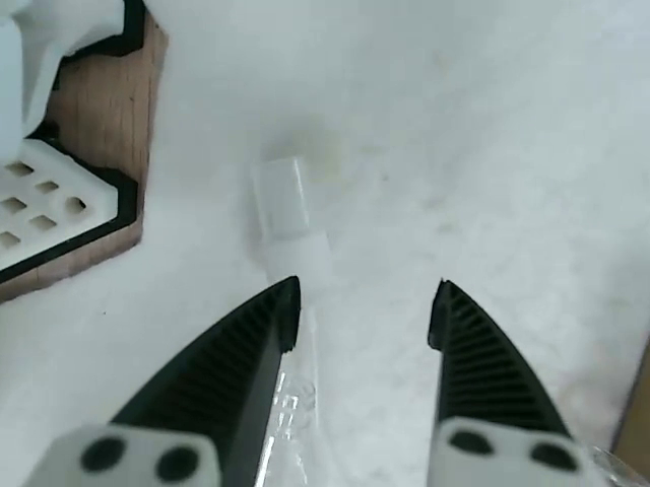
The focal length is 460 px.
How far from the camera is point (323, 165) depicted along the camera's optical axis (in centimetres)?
17.1

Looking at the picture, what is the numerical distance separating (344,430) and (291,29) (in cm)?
15.4

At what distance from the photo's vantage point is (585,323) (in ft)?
0.632

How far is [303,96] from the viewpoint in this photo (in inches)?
6.54

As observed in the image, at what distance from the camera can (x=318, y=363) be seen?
180mm

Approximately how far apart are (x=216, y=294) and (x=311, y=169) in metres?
0.059

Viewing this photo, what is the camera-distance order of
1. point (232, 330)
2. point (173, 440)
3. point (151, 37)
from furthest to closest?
point (151, 37)
point (232, 330)
point (173, 440)

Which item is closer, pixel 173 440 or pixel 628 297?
pixel 173 440

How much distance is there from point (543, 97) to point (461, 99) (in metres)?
0.031

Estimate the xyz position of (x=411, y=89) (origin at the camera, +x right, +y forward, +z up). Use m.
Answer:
(0.029, 0.171, 0.058)

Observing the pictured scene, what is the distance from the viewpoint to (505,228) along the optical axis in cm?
18.1

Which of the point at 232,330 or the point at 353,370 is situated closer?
the point at 232,330

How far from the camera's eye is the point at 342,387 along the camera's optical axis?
0.599ft

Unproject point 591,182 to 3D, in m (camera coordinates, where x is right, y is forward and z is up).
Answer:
(0.102, 0.182, 0.024)

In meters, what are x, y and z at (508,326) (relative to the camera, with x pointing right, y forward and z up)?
(0.071, 0.188, -0.034)

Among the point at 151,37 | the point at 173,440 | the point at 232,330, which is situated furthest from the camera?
the point at 151,37

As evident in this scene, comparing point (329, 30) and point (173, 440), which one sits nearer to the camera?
point (173, 440)

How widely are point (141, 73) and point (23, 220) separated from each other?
0.199ft

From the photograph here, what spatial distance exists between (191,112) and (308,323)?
0.291 feet

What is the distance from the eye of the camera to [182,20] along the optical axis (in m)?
0.154

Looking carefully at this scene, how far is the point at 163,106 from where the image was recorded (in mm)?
159

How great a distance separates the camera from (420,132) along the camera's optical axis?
0.175 metres

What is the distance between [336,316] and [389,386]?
0.119ft
